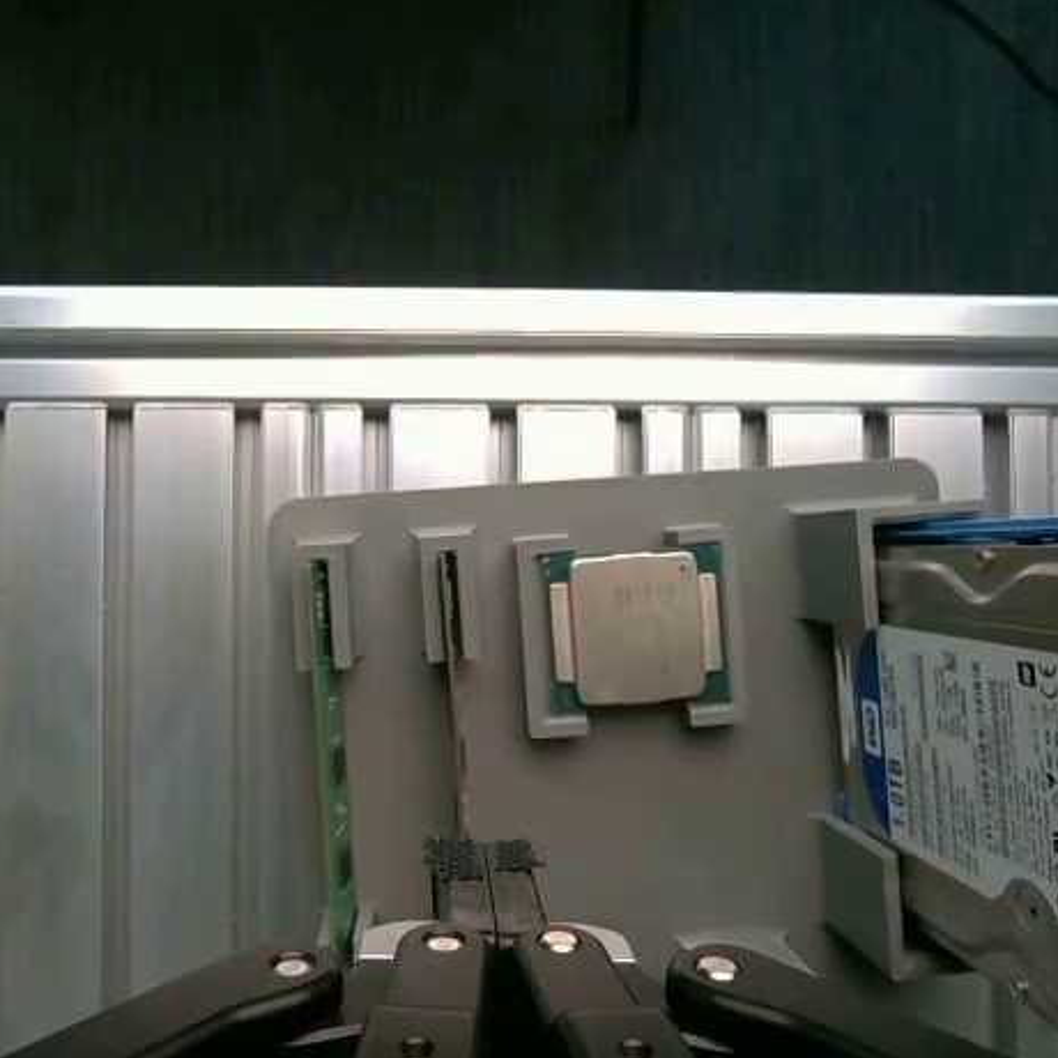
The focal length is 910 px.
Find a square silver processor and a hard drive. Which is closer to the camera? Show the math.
Square silver processor: at (635, 601), depth ~ 26.3 cm
Hard drive: at (1015, 675), depth ~ 19.0 cm
Compare the depths: 19.0 < 26.3
Answer: hard drive
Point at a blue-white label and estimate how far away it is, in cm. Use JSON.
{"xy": [999, 760], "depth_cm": 19.6}
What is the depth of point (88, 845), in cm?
27.9
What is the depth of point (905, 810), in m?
0.236
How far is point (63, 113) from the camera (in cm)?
113.7
